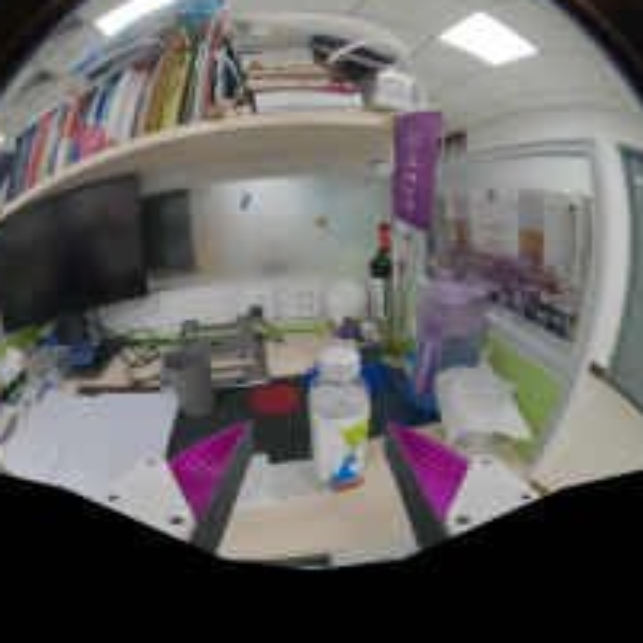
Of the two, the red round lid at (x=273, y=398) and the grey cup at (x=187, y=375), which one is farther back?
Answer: I think the red round lid.
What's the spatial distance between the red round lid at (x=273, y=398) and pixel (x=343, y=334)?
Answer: Looks like 0.264 m.
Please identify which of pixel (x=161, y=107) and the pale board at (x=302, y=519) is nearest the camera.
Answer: Looks like the pale board at (x=302, y=519).
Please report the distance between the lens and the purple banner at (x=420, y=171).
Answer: 0.363 m from the camera.
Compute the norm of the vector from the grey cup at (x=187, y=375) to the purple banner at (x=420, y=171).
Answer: They're about 0.473 m apart.
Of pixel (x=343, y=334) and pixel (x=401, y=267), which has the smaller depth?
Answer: Pixel (x=401, y=267) is closer to the camera.
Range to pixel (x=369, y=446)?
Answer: I'd say 0.375 m.
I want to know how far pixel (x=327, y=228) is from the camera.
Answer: Pixel (x=327, y=228) sits about 0.700 m away.
